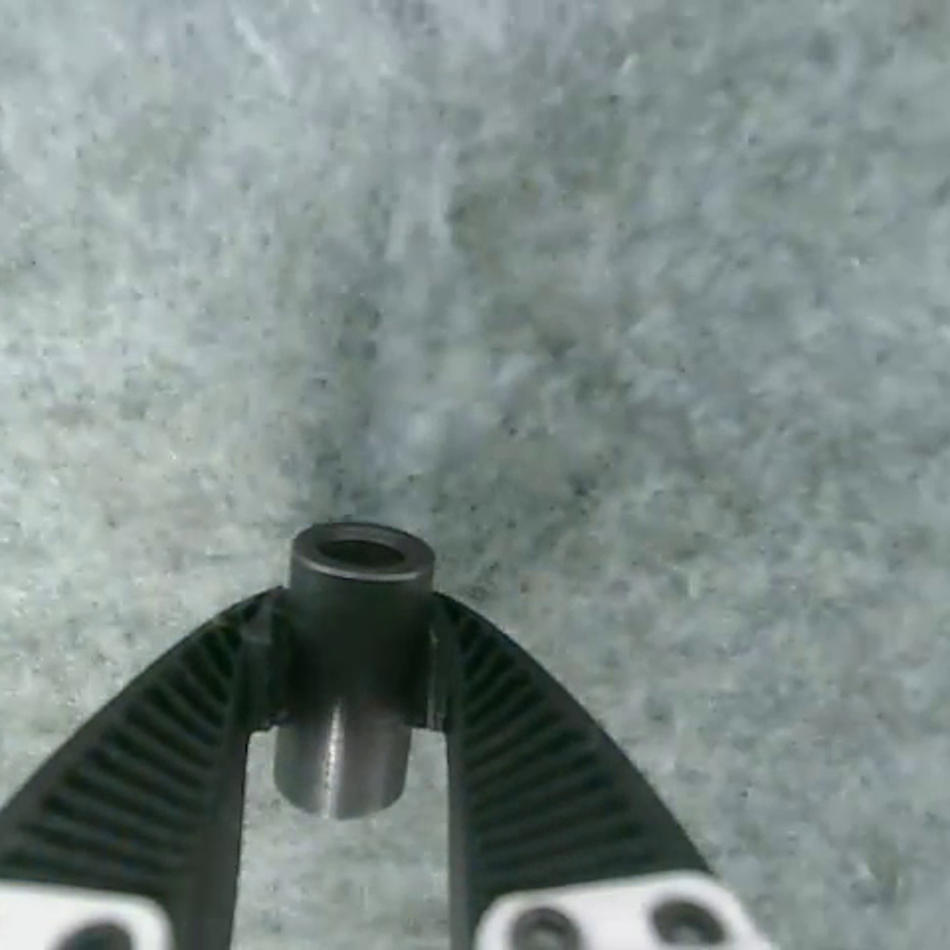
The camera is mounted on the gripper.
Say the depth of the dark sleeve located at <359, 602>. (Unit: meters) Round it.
0.11 m
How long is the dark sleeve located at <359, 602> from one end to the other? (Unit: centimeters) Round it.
4 cm
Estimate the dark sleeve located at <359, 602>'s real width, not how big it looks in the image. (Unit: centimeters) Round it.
2 cm
